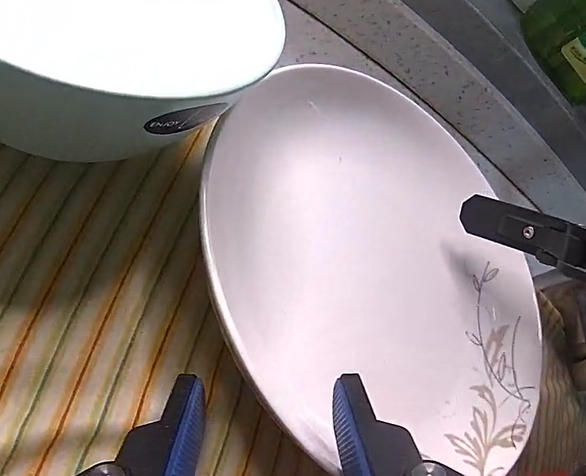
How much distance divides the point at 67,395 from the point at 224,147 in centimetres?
8.0

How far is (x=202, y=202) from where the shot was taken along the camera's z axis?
0.374 feet

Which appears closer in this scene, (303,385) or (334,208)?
(303,385)

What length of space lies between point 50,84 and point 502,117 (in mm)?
326

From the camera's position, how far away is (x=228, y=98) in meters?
0.099

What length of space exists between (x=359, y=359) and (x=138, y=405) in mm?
78

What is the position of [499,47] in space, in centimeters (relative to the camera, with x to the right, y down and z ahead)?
(14.5, -13.5, 28.3)

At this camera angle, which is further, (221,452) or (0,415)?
(221,452)

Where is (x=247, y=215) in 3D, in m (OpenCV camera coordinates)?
(-0.014, -0.007, 0.142)

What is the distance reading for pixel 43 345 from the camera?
0.103 meters

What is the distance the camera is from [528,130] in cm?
32.4

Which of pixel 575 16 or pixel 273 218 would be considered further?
pixel 575 16

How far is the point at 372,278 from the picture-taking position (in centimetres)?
17.5

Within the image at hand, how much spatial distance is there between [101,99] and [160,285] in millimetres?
65

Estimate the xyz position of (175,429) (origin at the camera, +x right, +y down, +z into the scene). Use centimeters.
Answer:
(-2.4, 4.0, 8.8)

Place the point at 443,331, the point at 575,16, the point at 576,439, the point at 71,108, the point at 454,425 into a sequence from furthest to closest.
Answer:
the point at 575,16, the point at 576,439, the point at 443,331, the point at 454,425, the point at 71,108

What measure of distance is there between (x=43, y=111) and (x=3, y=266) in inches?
1.92

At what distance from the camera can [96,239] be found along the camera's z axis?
0.403 ft

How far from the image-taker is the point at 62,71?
0.243 feet

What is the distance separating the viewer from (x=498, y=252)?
0.209 m

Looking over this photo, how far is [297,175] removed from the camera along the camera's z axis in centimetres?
16.7

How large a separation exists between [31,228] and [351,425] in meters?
0.097

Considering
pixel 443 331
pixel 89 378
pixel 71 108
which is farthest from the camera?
pixel 443 331
